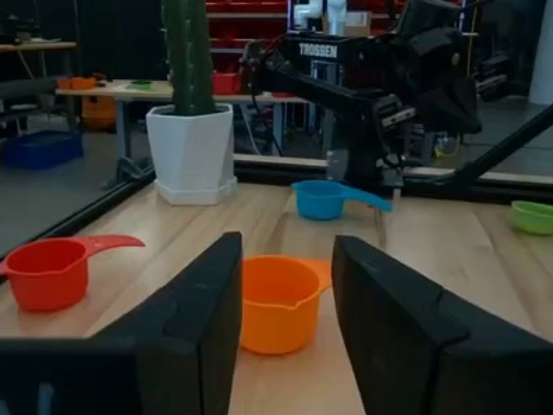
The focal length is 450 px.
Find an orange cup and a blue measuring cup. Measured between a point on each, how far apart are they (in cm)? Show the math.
Orange cup: pixel (286, 280), depth ≈ 41.0 cm
Blue measuring cup: pixel (321, 195), depth ≈ 63.5 cm
Offset across the image ≈ 9.5 cm
Depth offset = 63.5 − 41.0 = 22.5 cm
Distance = √(offset across the image² + depth offset²) = √(9.5² + 22.5²) = 24.4 cm
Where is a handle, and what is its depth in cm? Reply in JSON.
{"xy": [354, 194], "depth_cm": 63.6}
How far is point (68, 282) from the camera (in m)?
0.430
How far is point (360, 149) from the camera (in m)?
0.732
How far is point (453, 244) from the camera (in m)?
0.570
